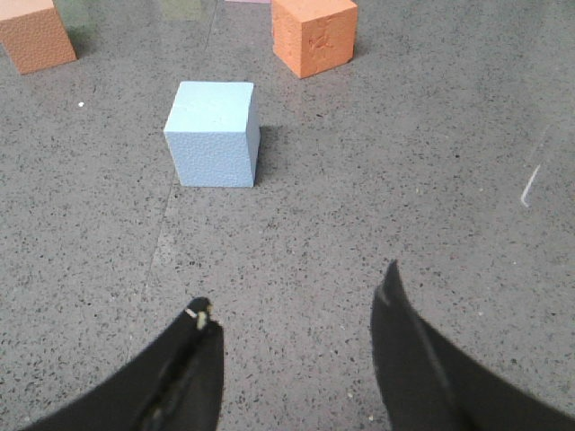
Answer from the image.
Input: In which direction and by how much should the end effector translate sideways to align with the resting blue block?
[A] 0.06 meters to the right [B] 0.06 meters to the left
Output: [B] 0.06 meters to the left
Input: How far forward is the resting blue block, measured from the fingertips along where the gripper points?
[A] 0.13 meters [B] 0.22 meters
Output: [B] 0.22 meters
